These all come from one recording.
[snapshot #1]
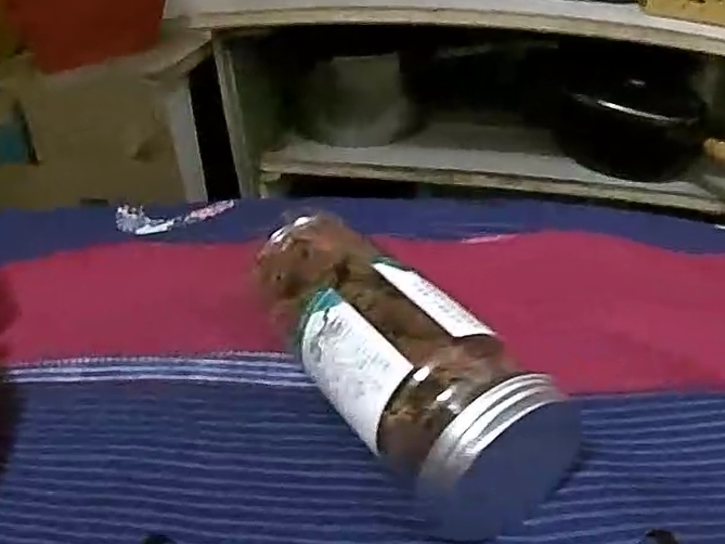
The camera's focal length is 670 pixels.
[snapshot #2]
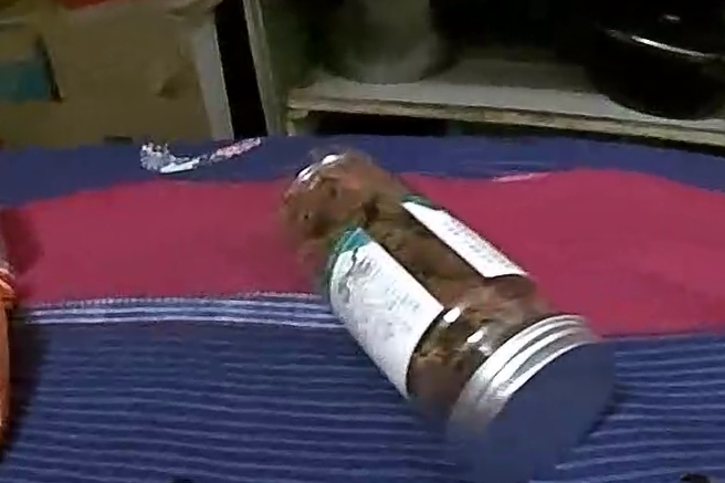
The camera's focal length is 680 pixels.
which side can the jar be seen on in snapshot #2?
right
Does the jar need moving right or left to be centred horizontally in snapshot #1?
left
